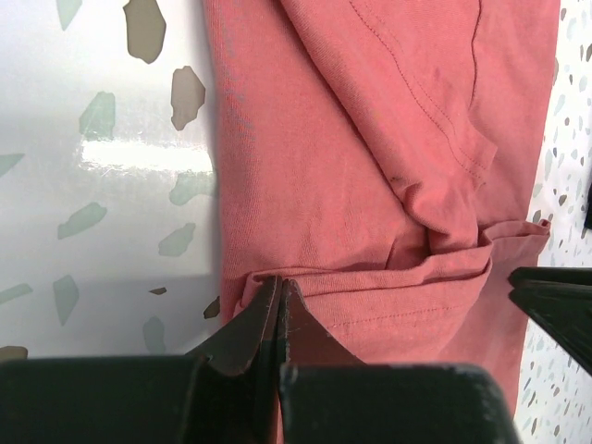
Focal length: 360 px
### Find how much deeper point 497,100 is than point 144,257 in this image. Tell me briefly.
Looks like 0.098 m.

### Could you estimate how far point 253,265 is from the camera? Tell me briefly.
Around 0.143 m.

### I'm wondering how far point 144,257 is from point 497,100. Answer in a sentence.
It's about 0.218 m.

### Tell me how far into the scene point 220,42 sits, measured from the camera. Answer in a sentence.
It's 0.121 m away.

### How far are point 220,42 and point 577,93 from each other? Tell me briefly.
Roughly 0.347 m in a straight line.

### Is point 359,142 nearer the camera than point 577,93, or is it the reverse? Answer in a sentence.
It's point 359,142.

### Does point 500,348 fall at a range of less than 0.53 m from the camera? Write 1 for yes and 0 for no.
1

